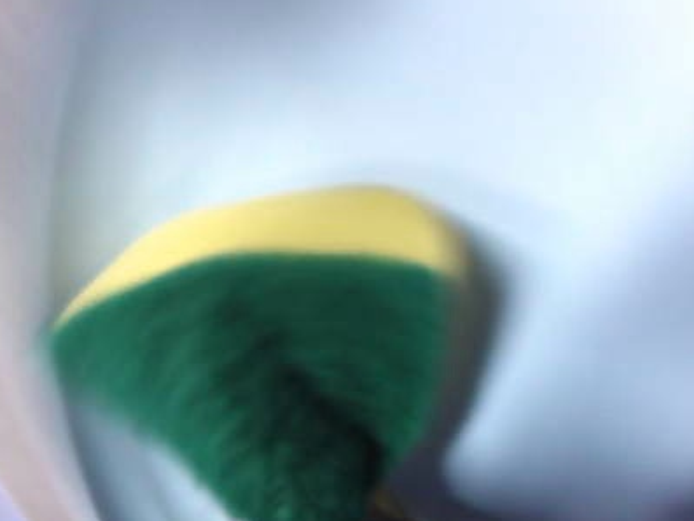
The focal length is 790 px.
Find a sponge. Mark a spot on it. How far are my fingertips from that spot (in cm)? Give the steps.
Where the fingertips would meet: pixel (333, 499), depth ~ 13.4 cm
Sponge: pixel (263, 333), depth ~ 13.0 cm
Forward = object depth - fingertip depth = 13.0 - 13.4 = -0.4 cm
Right of the fingertips ~ -1.2 cm
Down from the fingertips ~ -2.8 cm
Straight-line distance = sqrt(forward**2 + right**2 + down**2) = sqrt((-0.4)**2 + (-1.2)**2 + (-2.8)**2) = 3.1 cm
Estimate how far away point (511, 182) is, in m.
0.126
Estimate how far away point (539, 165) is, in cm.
12.3
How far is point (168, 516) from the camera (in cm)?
20.9
